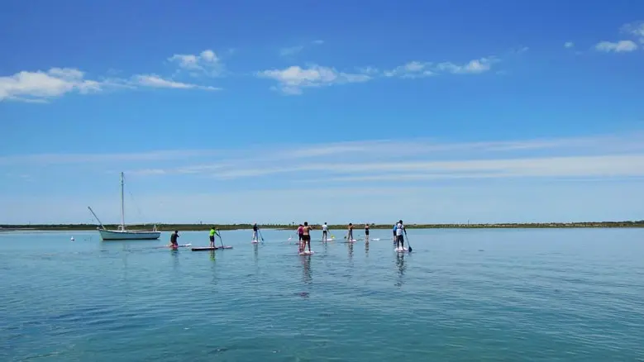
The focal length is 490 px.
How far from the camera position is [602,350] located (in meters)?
12.6

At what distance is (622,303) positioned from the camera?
1872cm

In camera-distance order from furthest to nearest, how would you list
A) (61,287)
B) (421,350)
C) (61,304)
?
(61,287) > (61,304) > (421,350)

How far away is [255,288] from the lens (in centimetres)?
2314

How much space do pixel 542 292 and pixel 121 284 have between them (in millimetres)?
20343

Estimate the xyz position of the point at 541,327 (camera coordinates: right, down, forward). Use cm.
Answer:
(667, 447, 1499)

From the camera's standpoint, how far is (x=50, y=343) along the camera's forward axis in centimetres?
1393

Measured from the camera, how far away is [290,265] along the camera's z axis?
33344mm

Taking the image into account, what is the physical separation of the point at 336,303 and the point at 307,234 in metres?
24.2

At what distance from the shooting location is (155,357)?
40.7 ft

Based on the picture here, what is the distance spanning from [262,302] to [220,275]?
387 inches

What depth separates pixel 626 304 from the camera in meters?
18.6

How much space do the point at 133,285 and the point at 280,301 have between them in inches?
384

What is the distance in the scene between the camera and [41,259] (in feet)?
142

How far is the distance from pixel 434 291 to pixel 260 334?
9885 mm

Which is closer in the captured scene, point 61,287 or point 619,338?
point 619,338

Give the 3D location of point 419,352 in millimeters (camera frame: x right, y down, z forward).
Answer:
(2487, 4373, 12555)

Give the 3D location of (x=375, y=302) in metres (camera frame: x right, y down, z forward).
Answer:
(2.09, 4.71, 19.16)

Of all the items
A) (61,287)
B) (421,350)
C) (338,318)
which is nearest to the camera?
(421,350)

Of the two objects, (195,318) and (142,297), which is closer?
(195,318)

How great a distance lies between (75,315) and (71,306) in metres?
2.04

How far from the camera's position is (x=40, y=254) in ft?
170

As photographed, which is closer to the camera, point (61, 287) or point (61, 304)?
point (61, 304)
